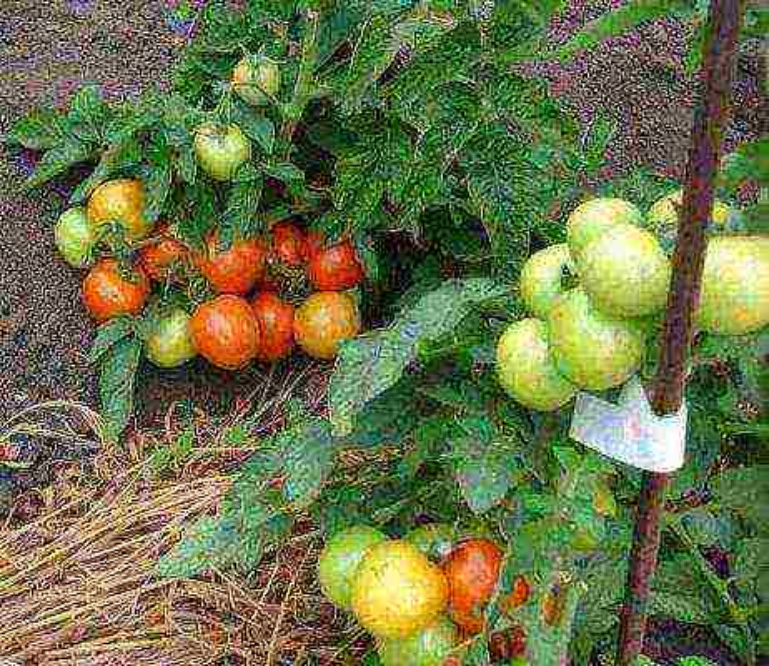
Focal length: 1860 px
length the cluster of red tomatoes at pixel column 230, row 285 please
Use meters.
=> Approx. 0.30m.
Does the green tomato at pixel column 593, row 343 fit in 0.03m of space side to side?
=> No.
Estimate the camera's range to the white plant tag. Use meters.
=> Approx. 1.14m.
